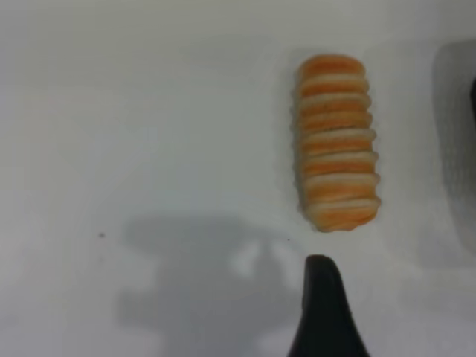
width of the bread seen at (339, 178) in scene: 6 centimetres.
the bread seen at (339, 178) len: 15 centimetres.
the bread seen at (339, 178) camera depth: 36 centimetres.
